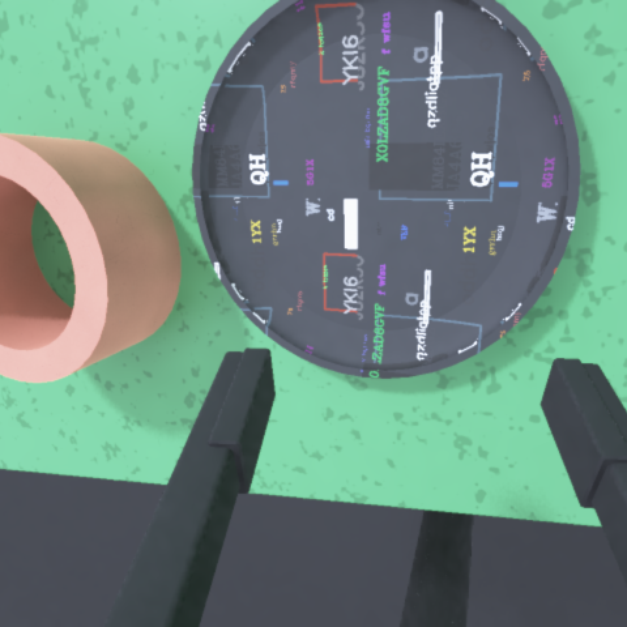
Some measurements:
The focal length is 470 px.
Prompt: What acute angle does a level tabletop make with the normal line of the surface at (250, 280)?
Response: 68 degrees

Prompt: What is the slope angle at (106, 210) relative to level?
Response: 90 degrees

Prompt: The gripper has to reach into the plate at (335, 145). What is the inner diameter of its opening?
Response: 14.9 cm

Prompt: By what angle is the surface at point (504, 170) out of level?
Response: 0 degrees

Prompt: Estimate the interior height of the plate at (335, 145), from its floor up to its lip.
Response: 0.9 cm

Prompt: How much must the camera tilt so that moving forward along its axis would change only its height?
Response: 26 degrees

